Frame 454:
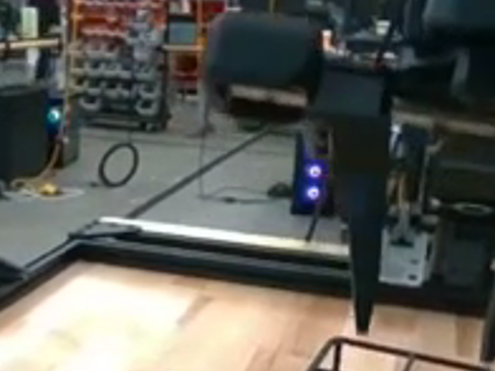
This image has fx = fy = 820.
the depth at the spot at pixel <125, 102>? About 474.8 centimetres.
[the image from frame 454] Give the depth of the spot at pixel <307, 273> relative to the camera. About 73.6 centimetres.
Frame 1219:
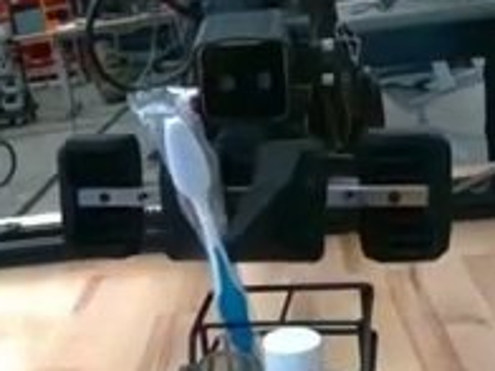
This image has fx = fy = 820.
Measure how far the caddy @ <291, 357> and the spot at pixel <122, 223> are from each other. About 14.7 centimetres.
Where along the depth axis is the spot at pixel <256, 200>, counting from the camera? About 35.5 centimetres.
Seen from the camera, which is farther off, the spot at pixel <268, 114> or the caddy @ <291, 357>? The spot at pixel <268, 114>.
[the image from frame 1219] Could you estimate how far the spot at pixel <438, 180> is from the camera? About 41.5 centimetres.
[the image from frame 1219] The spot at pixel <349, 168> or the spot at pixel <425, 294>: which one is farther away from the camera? The spot at pixel <425, 294>.
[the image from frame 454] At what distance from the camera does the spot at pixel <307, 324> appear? About 65.7 centimetres.
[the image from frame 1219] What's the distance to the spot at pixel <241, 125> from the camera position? About 38.9 centimetres.
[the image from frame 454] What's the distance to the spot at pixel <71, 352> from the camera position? About 56.5 centimetres.
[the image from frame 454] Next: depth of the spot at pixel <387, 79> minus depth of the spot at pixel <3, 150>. About -332.3 centimetres.
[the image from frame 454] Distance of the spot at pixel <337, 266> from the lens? About 76.7 centimetres.
